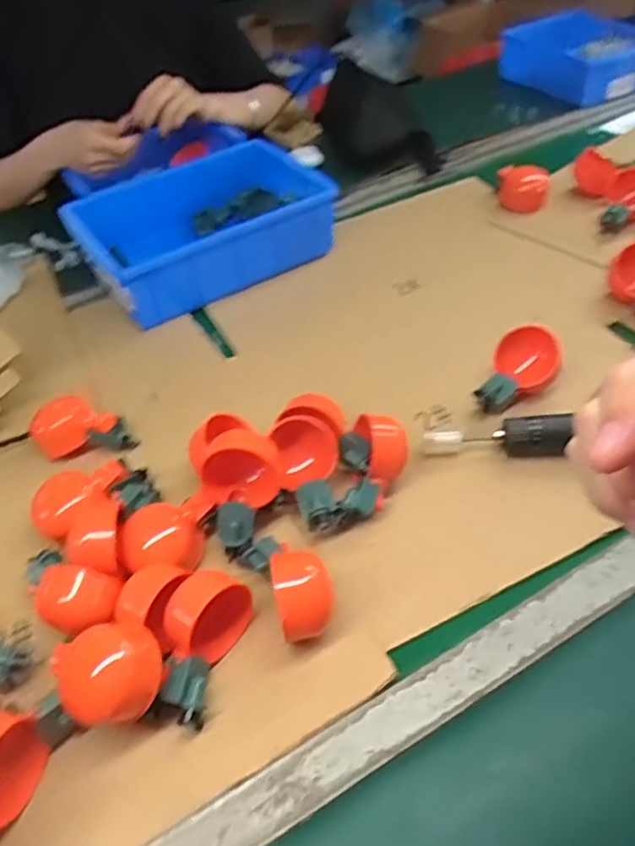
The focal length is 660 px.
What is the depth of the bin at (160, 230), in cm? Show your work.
Edges: (98, 274), (331, 179)
Real span ≈ 32.2 cm
Span in pixels = √((331 - 98)² + (274 - 179)²) = 252 px
Distance from the camera = focal length × real span / span in pixels = 660 × 32.2 / 252 = 84.3 cm
